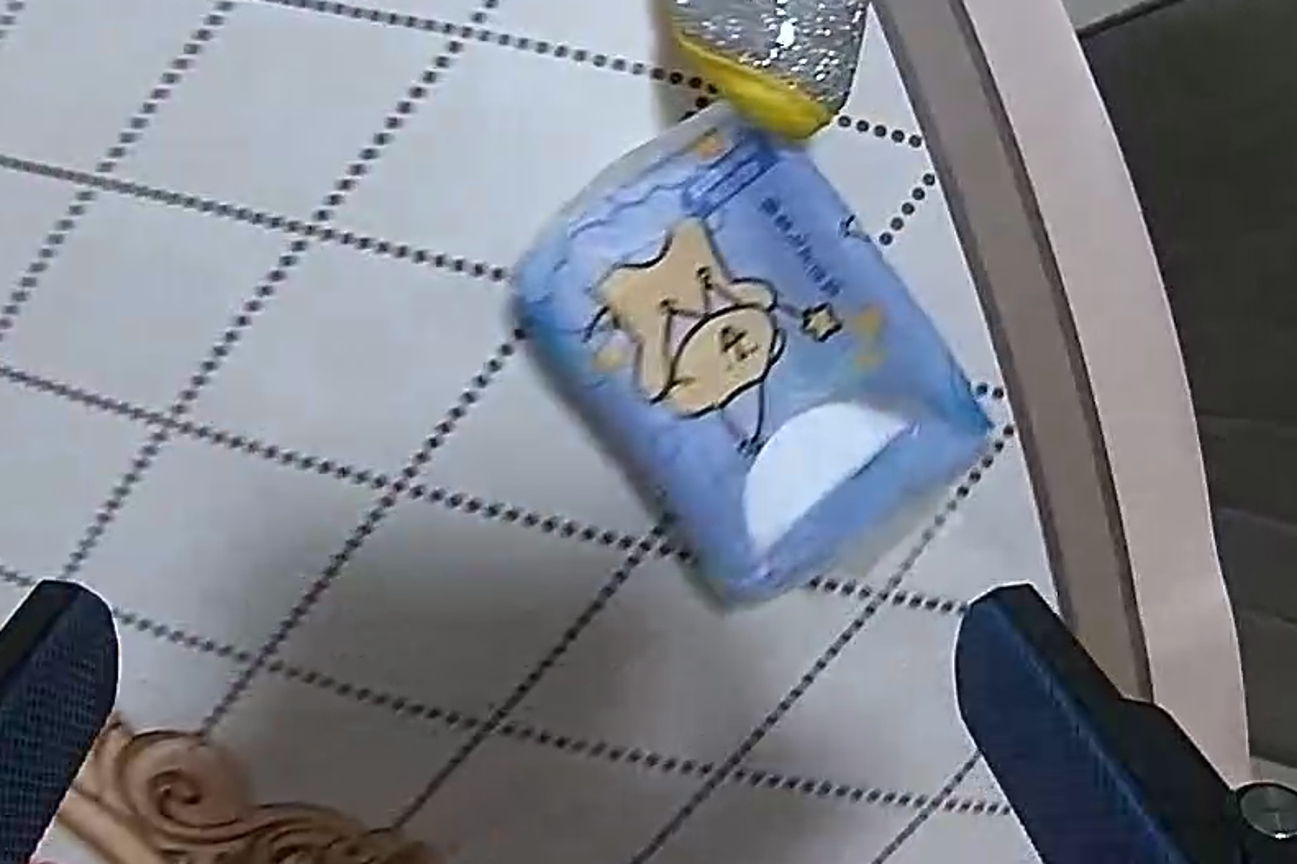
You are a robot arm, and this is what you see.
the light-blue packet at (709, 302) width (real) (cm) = 6.8
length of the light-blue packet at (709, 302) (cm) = 9.6
